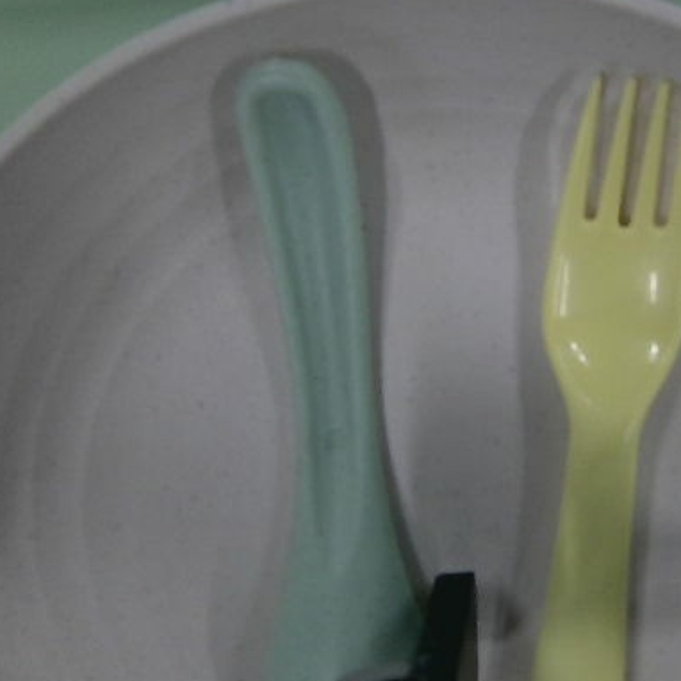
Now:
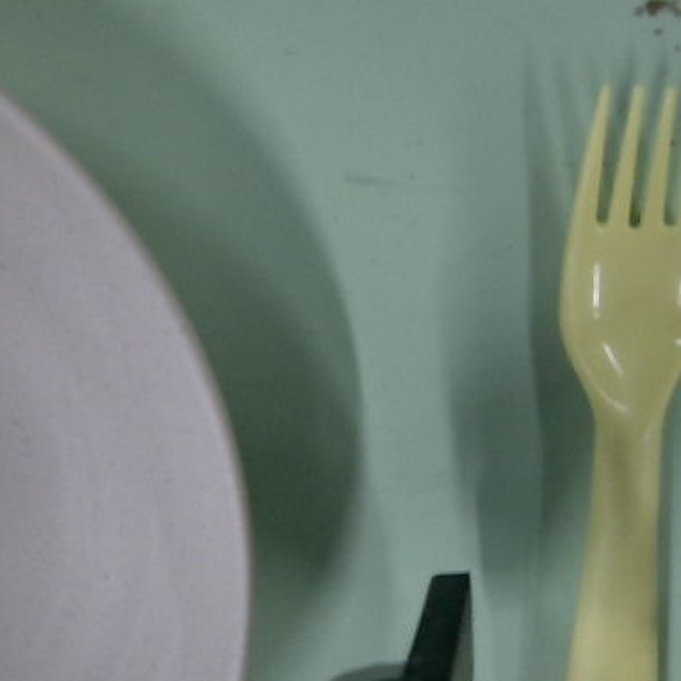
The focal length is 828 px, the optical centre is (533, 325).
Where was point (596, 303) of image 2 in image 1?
moved
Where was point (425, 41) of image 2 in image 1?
out of view
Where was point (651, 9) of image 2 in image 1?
out of view
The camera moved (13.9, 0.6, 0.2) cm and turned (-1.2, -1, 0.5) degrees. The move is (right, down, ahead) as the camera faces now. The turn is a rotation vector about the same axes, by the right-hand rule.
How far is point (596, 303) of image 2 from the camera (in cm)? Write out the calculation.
Same point in image 1: it moved, so can't triangulate
Depth ≈ 15.1 cm
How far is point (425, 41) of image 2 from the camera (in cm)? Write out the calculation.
Same point in image 1: out of view, so can't triangulate
Depth ≈ 14.7 cm
